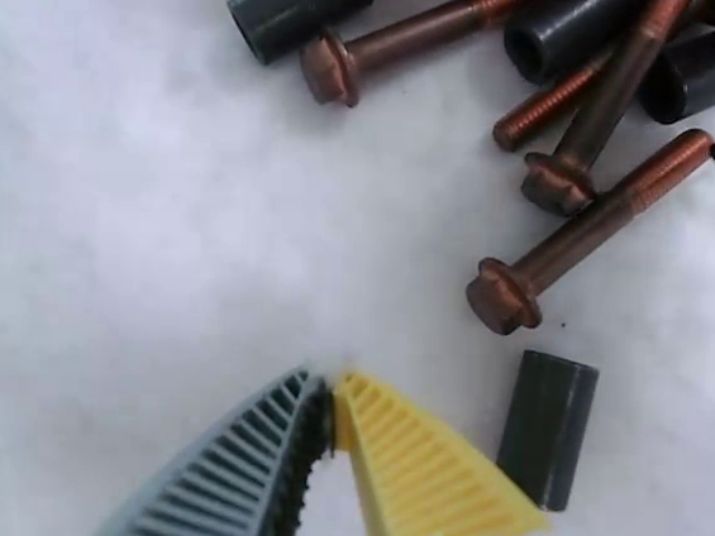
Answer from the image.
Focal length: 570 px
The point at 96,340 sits 15 cm from the camera.
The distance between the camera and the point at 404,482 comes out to 9 cm.
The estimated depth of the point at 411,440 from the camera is 10 cm.
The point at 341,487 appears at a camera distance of 14 cm.
